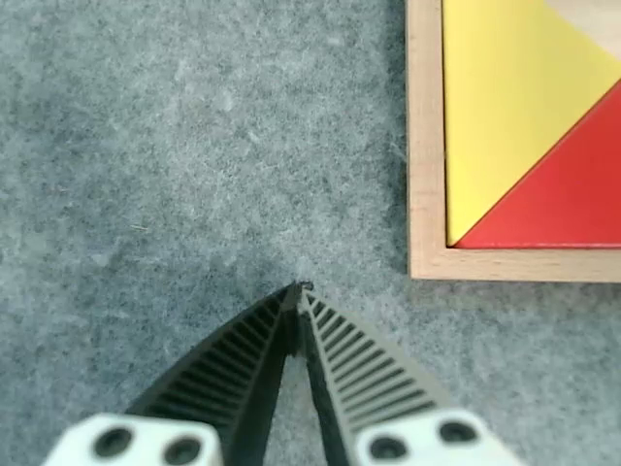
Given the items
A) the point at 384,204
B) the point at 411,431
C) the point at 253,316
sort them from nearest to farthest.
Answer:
the point at 411,431
the point at 253,316
the point at 384,204

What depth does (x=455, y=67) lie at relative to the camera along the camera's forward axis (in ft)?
0.420

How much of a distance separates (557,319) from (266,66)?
11.9cm

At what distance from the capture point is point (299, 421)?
0.441ft

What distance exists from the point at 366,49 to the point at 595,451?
0.137 meters

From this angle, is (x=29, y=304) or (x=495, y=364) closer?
(x=495, y=364)

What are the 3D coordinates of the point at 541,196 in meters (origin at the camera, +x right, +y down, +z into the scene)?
(0.063, -0.010, 0.120)

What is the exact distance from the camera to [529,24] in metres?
0.126

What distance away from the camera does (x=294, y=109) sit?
0.144 meters

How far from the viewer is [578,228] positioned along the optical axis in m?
0.118

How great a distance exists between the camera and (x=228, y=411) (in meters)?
0.085

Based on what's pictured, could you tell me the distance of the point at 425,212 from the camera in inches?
4.95

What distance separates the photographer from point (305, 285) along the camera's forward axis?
13.3 cm

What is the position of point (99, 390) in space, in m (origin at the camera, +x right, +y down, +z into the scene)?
(-0.069, 0.052, 0.144)

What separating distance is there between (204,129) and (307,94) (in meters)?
0.036

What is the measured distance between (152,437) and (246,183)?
8.8cm

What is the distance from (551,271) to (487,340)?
1.06 inches

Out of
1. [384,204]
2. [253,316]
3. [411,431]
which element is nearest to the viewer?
[411,431]

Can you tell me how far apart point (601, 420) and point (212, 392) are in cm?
11.0

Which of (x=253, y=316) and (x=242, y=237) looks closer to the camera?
(x=253, y=316)

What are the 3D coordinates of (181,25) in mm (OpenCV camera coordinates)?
(-44, -71, 152)

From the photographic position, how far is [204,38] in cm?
15.0

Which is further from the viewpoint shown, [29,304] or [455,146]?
[29,304]
